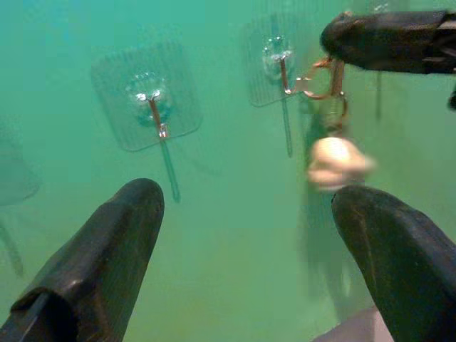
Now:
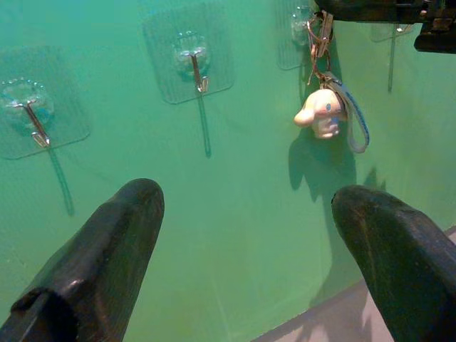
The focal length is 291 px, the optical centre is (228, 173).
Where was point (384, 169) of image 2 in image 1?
hidden
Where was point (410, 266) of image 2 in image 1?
on the gripper
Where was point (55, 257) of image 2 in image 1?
on the gripper
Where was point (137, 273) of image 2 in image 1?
on the gripper
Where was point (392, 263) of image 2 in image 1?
on the gripper
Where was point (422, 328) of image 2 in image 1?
on the gripper
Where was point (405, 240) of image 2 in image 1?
on the gripper
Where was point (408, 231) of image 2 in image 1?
on the gripper
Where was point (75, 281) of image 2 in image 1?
on the gripper
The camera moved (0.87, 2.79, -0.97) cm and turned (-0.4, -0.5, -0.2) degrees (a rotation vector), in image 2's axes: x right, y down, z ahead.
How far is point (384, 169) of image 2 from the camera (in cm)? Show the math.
Match in image 1: hidden, so can't triangulate
Estimated depth ≈ 30.8 cm
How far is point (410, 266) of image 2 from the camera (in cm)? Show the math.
Match in image 1: it moves with the camera, so can't triangulate
Estimated depth ≈ 6.6 cm
